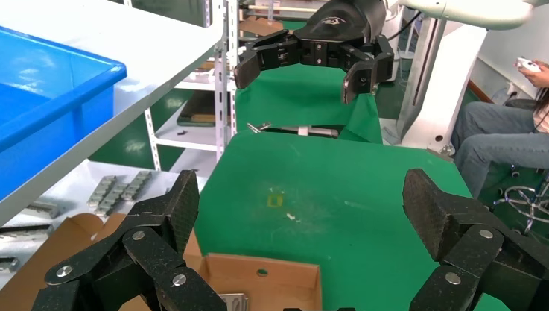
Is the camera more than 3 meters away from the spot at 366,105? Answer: No
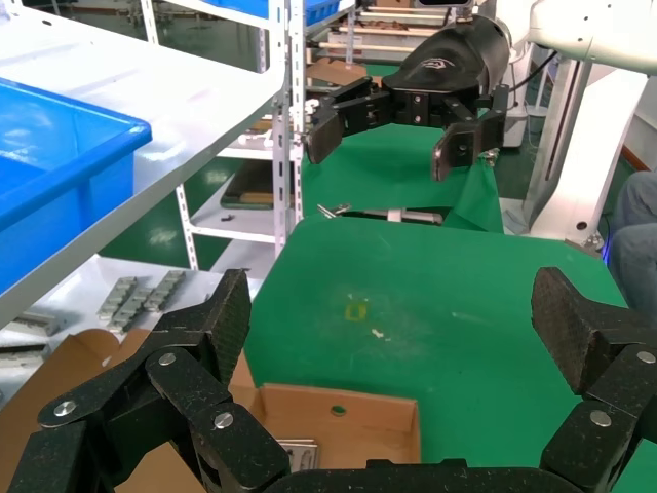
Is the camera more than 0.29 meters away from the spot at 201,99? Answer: Yes
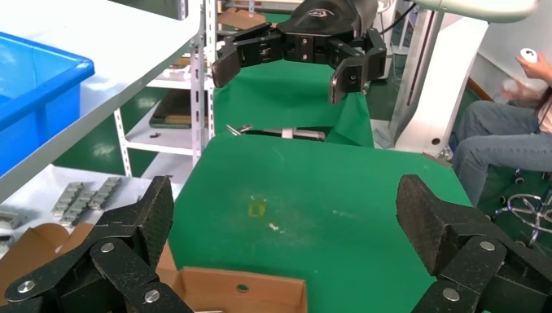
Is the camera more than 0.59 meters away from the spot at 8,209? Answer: Yes
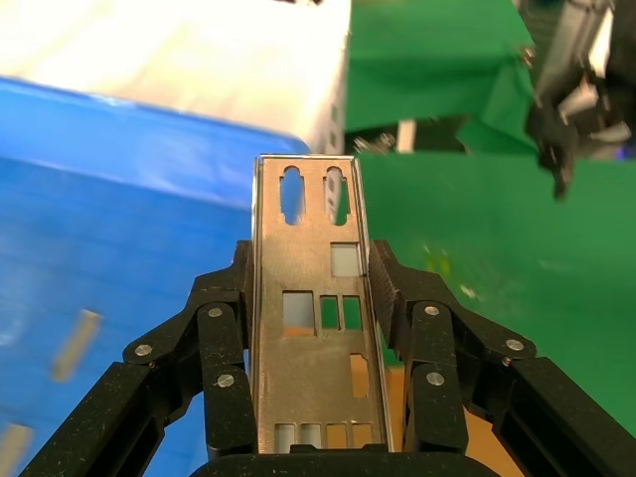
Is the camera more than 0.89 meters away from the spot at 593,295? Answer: No
